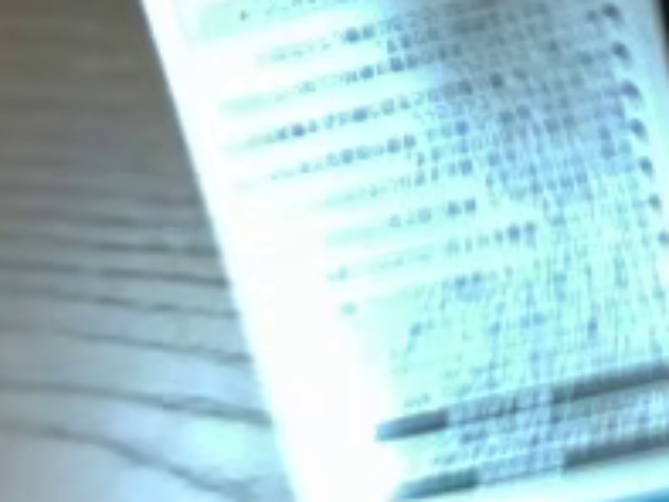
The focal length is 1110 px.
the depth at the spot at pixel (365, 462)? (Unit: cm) 18.3 centimeters
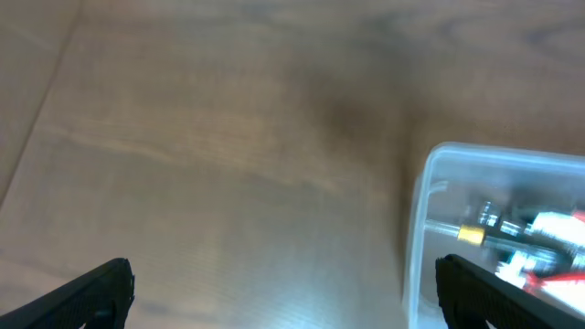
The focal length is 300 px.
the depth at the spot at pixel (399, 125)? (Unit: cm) 38.9 centimeters
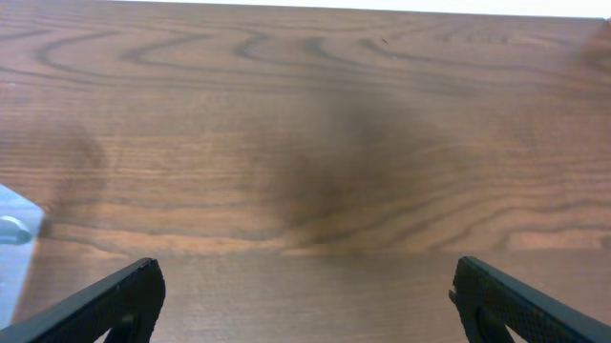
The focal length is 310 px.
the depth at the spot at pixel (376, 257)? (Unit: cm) 29.1 centimeters
